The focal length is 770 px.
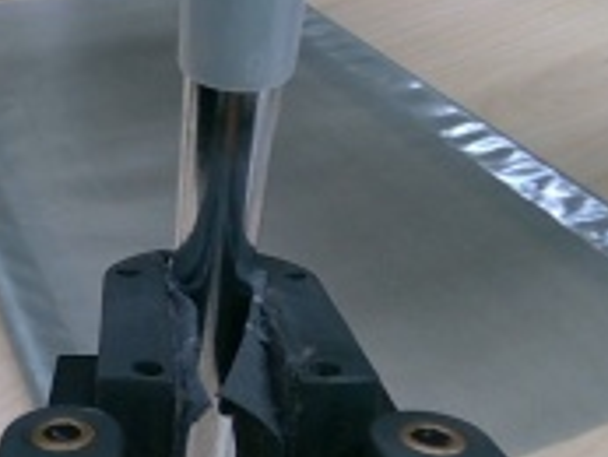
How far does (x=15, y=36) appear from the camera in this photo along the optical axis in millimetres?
468

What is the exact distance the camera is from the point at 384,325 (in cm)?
29.8

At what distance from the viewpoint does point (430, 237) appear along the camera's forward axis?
34.9 centimetres

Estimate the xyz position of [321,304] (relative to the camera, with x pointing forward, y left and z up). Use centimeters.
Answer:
(9.6, -0.2, -0.9)

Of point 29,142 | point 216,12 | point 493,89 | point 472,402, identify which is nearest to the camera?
point 216,12

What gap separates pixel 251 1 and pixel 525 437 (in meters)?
0.222

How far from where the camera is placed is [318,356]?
8.3 centimetres

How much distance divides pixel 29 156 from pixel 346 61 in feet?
0.697

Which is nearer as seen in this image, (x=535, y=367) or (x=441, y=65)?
(x=535, y=367)

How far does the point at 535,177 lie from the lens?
1.317 ft

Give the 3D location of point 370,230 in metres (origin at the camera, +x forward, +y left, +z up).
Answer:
(0.347, -0.027, -0.001)

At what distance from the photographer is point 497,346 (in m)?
0.298

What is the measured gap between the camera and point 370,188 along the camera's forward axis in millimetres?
375

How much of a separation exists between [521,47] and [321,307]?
47.5 centimetres

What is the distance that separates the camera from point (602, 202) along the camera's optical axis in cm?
39.2

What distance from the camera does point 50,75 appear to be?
1.416 feet

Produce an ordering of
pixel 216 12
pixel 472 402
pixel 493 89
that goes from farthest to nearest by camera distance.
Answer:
pixel 493 89, pixel 472 402, pixel 216 12

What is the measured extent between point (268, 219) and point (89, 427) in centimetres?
27.4

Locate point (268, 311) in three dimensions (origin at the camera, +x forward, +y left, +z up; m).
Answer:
(0.095, 0.005, -0.010)

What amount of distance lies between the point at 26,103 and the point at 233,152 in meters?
0.350

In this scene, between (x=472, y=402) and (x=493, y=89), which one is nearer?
(x=472, y=402)

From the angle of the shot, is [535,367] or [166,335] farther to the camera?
[535,367]

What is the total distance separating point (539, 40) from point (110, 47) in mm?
278
